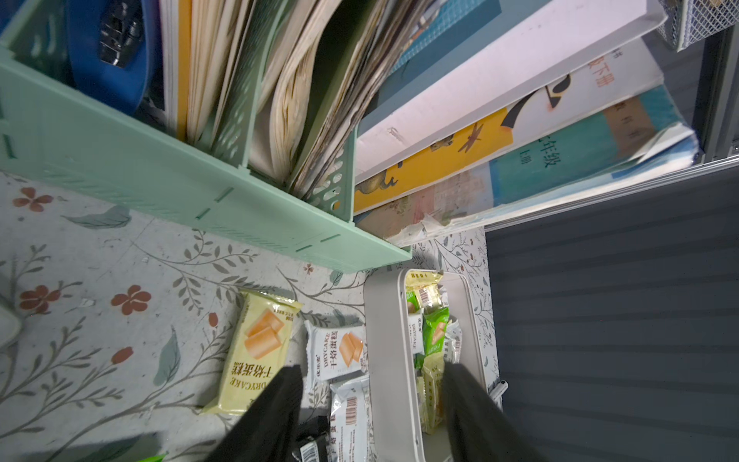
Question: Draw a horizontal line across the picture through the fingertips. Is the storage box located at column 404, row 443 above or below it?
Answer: Below

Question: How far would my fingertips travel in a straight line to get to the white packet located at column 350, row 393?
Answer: About 18.0 centimeters

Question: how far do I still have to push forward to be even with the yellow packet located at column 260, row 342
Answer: About 7.6 centimeters

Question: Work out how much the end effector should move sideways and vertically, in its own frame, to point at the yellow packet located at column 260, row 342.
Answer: 8.1 centimeters left, 7.0 centimeters down

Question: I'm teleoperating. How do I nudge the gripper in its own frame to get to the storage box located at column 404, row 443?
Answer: 3.4 centimeters right, 19.6 centimeters down, 7.4 centimeters forward

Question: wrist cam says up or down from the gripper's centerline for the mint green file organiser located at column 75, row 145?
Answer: Up

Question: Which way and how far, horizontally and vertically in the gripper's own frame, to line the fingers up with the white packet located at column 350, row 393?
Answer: 1.7 centimeters left, 15.4 centimeters down

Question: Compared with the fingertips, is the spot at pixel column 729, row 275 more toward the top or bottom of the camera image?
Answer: Top

